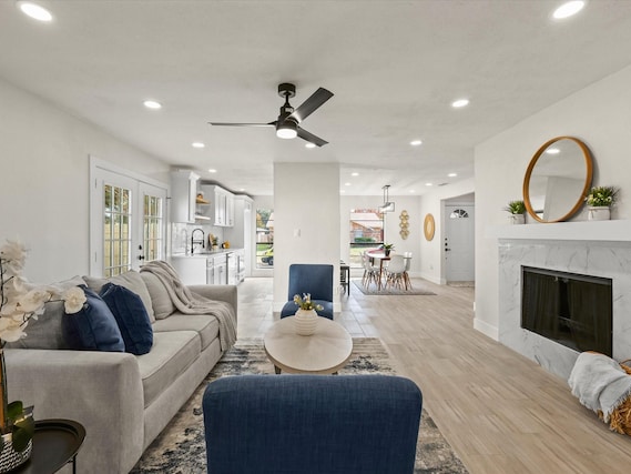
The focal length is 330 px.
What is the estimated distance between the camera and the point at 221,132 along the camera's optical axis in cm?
388

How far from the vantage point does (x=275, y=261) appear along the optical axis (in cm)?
554

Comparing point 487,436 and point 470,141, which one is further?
point 470,141

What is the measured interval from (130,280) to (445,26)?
3.01 meters

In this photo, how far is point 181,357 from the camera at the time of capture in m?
2.31

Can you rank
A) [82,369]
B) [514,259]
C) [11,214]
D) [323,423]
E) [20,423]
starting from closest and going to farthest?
[323,423] → [20,423] → [82,369] → [11,214] → [514,259]

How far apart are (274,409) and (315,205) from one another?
191 inches

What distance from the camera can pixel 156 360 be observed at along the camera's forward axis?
6.82ft

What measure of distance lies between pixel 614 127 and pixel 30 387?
4.13 meters

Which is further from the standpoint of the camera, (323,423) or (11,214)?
(11,214)

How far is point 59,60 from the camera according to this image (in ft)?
7.55

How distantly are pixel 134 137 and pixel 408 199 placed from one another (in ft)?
25.6

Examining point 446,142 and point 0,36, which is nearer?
point 0,36

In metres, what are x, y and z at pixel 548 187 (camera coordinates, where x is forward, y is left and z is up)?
(3.25, -2.23, 0.48)

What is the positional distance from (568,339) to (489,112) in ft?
7.37

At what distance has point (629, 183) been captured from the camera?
99.3 inches

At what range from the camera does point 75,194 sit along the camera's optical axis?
3.42 metres

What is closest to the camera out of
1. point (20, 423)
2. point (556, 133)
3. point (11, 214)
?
point (20, 423)

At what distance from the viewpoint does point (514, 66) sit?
2.42 meters

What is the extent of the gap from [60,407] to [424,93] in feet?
10.6

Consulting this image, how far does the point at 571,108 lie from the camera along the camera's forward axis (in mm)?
2983

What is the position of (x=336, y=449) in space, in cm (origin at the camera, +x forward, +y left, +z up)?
(81, -5, -51)

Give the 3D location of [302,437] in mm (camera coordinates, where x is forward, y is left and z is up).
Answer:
(802, 33, -482)
